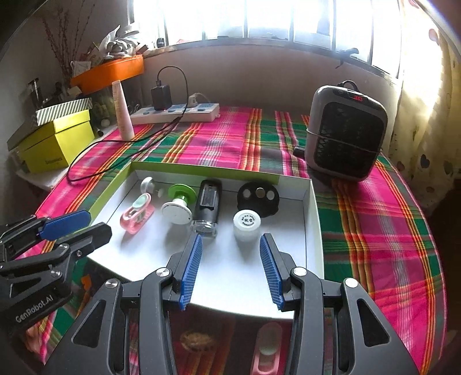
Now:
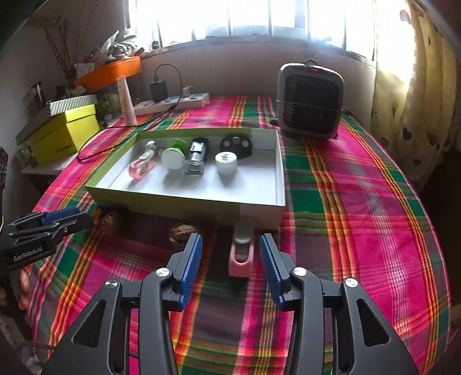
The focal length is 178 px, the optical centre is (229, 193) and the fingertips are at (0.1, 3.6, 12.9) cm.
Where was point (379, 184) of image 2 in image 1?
[406, 243]
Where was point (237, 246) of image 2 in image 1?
[262, 357]
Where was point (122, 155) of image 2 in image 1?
[114, 193]
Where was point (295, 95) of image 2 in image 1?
[333, 129]
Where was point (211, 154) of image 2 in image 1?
[226, 203]
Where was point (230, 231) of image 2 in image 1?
[253, 335]
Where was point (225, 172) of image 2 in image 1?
[245, 237]
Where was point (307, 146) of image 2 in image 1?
[338, 194]
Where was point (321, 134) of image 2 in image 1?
[355, 178]
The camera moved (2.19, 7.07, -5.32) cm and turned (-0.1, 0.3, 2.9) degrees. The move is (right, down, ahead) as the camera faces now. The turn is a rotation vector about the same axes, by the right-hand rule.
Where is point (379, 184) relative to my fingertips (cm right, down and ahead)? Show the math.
Match in image 1: (406, 243)
Lens distortion: too large to triangulate
Depth by eye ≈ 19.9 cm
Right of the camera ≈ 23.0 cm
Down from the camera ≈ -1.3 cm
From the fingertips = (right, down, depth) - fingertips = (23.0, -1.3, 19.9) - (0.1, 3.6, 12.9) = (22.9, -4.9, 7.0) cm
Is that point where the fingertips would close? no
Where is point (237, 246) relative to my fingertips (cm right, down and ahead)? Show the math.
Match in image 1: (262, 357)
Lens distortion: too large to triangulate
Depth by eye ≈ 13.6 cm
Right of the camera ≈ 0.7 cm
Down from the camera ≈ 4.2 cm
From the fingertips = (right, down, depth) - fingertips = (0.7, 4.2, 13.6) - (0.1, 3.6, 12.9) = (0.6, 0.6, 0.7) cm
Is that point where the fingertips would close? maybe
